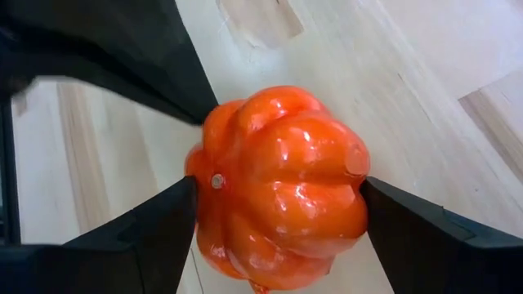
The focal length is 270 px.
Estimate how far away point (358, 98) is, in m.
0.143
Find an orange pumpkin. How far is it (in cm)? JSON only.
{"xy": [279, 163], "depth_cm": 8.0}
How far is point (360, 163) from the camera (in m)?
0.086
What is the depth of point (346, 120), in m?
0.143
